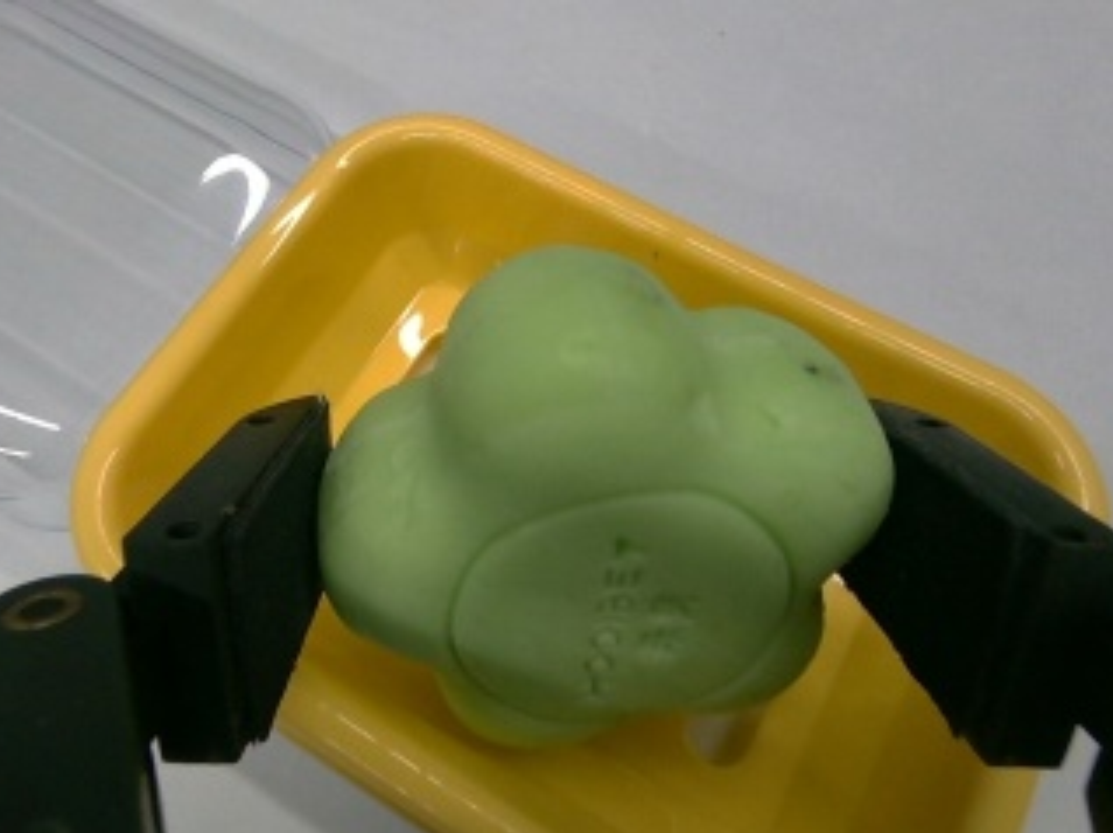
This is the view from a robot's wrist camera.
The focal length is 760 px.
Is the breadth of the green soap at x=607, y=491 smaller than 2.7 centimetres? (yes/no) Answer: no
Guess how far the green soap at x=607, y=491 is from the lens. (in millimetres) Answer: about 68 millimetres
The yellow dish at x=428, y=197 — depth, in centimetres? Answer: about 13.3 centimetres
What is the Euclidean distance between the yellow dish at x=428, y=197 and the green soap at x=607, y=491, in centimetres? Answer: about 8.3 centimetres
